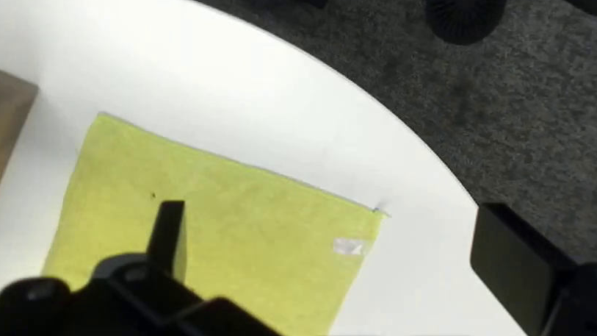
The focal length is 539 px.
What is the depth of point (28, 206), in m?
0.51
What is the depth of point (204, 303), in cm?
9.7
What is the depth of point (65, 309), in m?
0.11
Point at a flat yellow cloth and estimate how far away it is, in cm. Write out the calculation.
Pixel: (235, 195)
Opposite edges: (66, 193), (348, 291)
Apparent size = sqrt((348 - 66)^2 + (291 - 193)^2) = 299 px
Physical size: about 31.0 cm
Distance = focal length * physical size / apparent size = 539 * 31.0 / 299 = 55.9 cm
